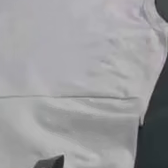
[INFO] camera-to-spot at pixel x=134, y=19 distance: 17.1 in
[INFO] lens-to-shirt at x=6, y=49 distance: 15.8 in
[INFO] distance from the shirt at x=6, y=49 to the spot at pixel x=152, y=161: 9.9 in
